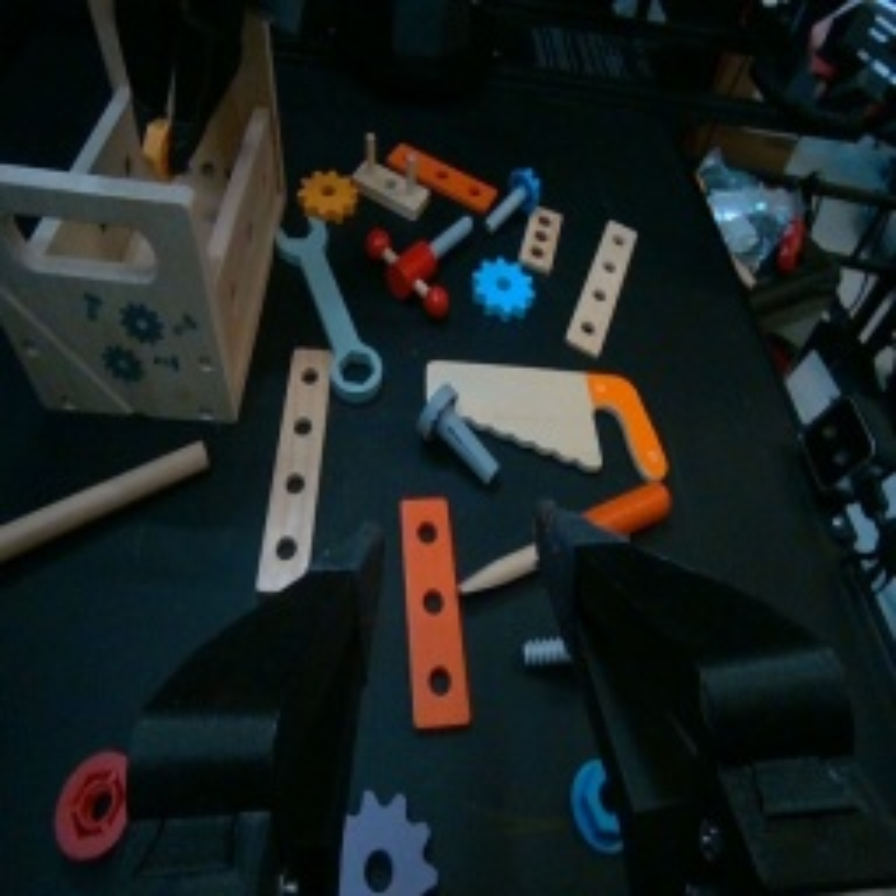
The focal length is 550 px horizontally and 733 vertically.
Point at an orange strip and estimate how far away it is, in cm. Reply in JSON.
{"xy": [439, 691], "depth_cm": 30.2}
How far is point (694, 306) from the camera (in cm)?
48.0
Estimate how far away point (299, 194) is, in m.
0.48
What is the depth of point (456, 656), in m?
0.31
